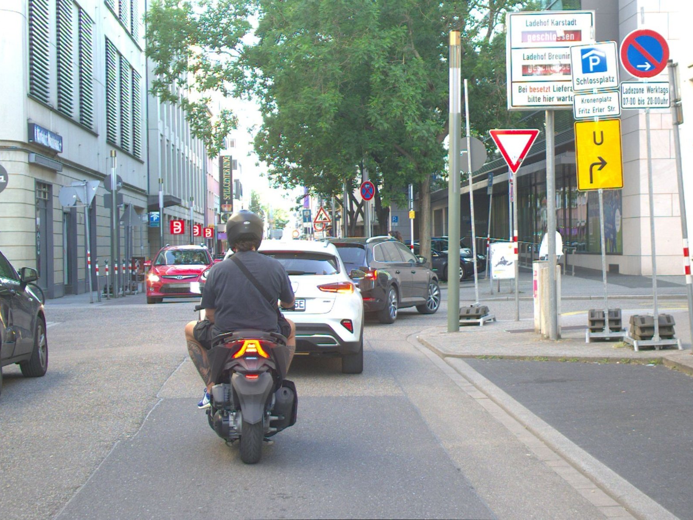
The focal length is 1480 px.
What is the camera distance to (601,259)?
50.4 m

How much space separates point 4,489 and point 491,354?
9.95m

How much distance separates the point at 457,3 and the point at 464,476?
97.4ft

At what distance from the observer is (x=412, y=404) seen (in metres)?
13.7

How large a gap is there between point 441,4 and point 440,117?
3.34m

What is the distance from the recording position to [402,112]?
123 feet

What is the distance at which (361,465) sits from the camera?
10042 millimetres

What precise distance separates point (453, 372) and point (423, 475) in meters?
7.39

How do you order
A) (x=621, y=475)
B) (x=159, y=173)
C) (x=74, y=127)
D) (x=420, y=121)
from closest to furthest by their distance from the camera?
(x=621, y=475) < (x=420, y=121) < (x=74, y=127) < (x=159, y=173)

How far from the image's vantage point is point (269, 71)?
42187mm

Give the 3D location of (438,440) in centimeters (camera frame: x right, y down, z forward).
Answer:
(70, 137, 1135)

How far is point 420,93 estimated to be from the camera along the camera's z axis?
37420 mm

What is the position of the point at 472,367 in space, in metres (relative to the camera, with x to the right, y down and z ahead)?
(1.46, 1.24, 17.19)

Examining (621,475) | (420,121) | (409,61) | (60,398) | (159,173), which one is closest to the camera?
(621,475)

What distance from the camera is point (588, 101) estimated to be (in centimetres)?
1901

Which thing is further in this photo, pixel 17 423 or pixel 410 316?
pixel 410 316

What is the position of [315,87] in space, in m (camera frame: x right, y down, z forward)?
(-0.80, -4.39, 38.00)

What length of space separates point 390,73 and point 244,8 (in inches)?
242

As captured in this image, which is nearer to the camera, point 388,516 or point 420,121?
point 388,516

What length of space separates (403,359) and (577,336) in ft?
10.9

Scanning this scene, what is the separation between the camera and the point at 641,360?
16568mm

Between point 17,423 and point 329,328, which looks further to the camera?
point 329,328

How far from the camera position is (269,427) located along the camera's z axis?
9.63 m
